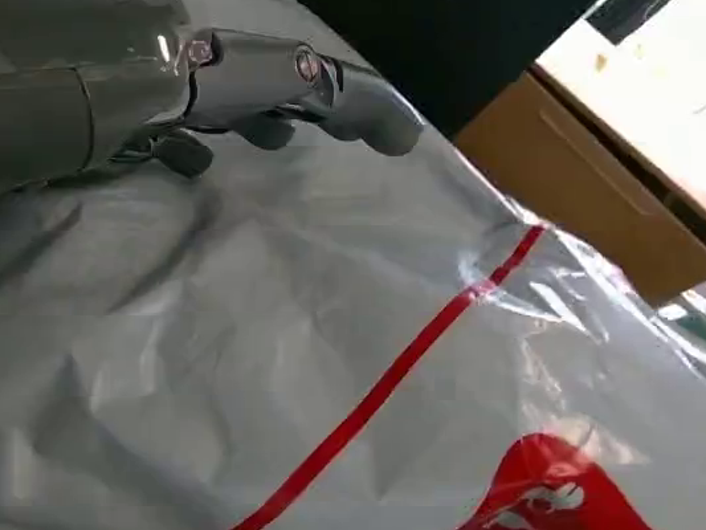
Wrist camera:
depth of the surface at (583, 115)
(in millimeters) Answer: 335 mm
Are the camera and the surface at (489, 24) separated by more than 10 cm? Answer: Yes
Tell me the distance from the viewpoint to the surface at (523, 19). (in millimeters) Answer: 273 mm
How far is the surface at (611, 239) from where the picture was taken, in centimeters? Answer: 36.2 cm
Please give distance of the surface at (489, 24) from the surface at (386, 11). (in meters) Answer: 0.049 m
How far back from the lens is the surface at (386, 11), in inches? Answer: 11.1 in
